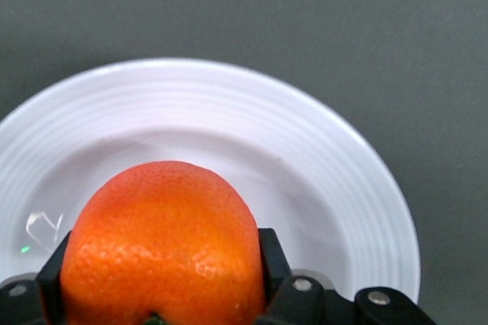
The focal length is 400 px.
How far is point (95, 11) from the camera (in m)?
0.19
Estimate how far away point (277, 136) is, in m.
0.17
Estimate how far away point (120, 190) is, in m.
0.13
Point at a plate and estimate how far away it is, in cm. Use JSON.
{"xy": [313, 181], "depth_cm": 17.6}
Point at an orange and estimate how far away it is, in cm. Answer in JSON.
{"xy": [161, 273], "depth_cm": 11.0}
